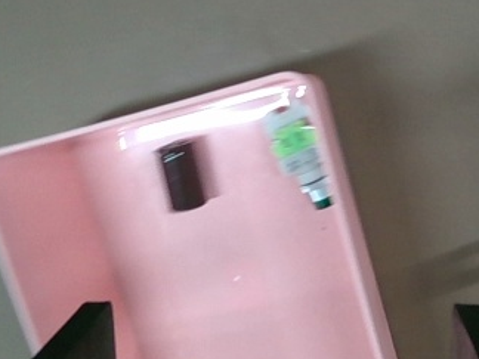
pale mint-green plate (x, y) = No pale mint-green plate in view
fingertips → the bin located at (48, 232) = 33 centimeters
the dark block located at (181, 176) L/R of the jaws = Left
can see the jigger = Nope
white component (x, y) = (299, 152)
